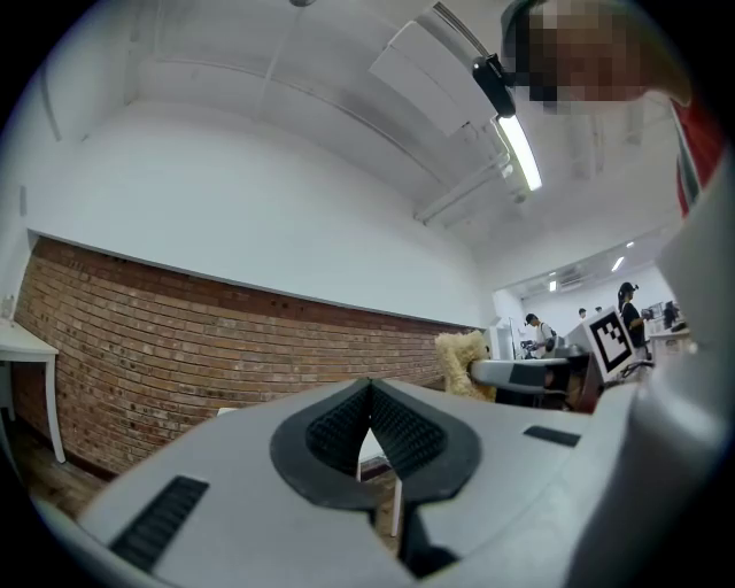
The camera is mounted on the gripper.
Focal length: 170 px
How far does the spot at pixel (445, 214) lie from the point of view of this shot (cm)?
Looks like 261.3 cm.
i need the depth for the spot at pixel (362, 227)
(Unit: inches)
The camera is 62.5 in from the spot at pixel (362, 227).
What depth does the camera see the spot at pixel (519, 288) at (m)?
I'd say 3.621 m.
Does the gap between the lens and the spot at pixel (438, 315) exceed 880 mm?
yep
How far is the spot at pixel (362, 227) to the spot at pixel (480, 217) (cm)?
It comes to 247.4 cm.
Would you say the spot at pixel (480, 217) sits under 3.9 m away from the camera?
yep
